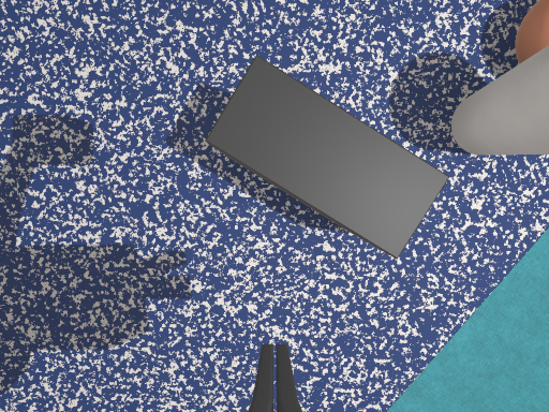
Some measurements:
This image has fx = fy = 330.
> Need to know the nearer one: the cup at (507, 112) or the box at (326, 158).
the box
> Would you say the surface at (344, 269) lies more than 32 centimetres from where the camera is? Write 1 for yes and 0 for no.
0
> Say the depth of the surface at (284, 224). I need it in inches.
10.0 inches
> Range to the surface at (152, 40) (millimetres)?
246 millimetres
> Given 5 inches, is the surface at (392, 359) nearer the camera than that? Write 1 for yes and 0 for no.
0
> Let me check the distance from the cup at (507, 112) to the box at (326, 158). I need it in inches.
4.4 inches
